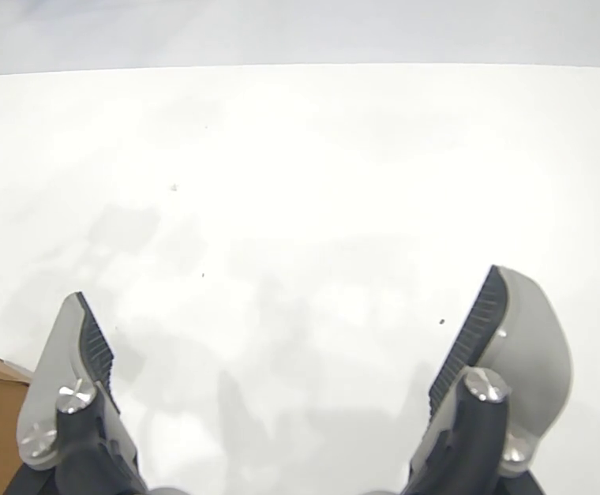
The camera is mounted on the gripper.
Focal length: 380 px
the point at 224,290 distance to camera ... 281 mm
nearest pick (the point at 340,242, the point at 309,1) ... the point at 340,242
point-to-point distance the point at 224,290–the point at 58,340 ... 193 mm
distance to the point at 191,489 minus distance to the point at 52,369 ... 126 mm
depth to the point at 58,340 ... 88 mm
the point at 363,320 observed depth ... 250 mm
